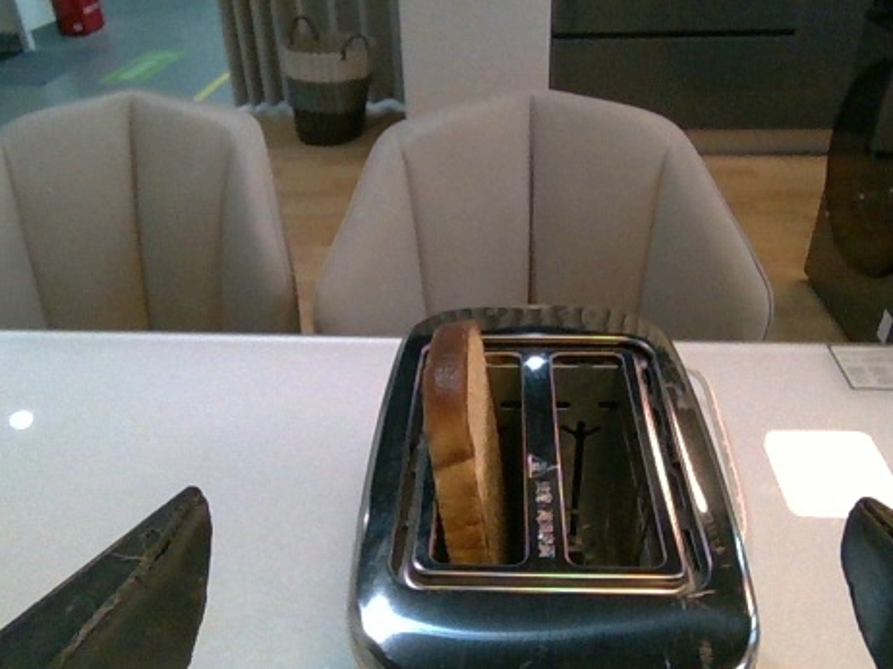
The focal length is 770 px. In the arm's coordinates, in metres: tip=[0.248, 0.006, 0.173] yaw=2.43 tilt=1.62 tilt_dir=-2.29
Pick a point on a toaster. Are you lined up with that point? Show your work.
Toaster: at (547, 521)
Going straight down, the gripper lands: below the picture
Error right in the picture ~ 0.022 m
Error up in the picture ~ 0.164 m
Picture right, in the arm's axes = (cos(yaw), sin(yaw)) = (cos(2.43), sin(2.43)) = (-0.757, 0.653)
Picture up, in the arm's axes = (-sin(yaw), cos(yaw)) = (-0.653, -0.757)
Move = error right * picture right + error up * picture up = 0.022 * (-0.757, 0.653) + 0.164 * (-0.653, -0.757) = (-0.124, -0.110) m
Target = tip + move = (0.248, 0.006) + (-0.124, -0.110) = (0.124, -0.104) m
Length of the move = sqrt((-0.124)**2 + (-0.110)**2) = 0.166 m
Lined up (within 0.02 m)? 0.166 >= 0.02, so no
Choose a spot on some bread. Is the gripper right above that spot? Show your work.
Bread: at (462, 445)
Going straight down, the gripper lands: below the picture
Error right in the picture ~ -0.011 m
Error up in the picture ~ 0.181 m
Picture right, in the arm's axes = (cos(yaw), sin(yaw)) = (cos(2.43), sin(2.43)) = (-0.757, 0.653)
Picture up, in the arm's axes = (-sin(yaw), cos(yaw)) = (-0.653, -0.757)
Move = error right * picture right + error up * picture up = -0.011 * (-0.757, 0.653) + 0.181 * (-0.653, -0.757) = (-0.110, -0.144) m
Target = tip + move = (0.248, 0.006) + (-0.110, -0.144) = (0.138, -0.138) m
Length of the move = sqrt((-0.110)**2 + (-0.144)**2) = 0.181 m
Lined up (within 0.02 m)? 0.181 >= 0.02, so no
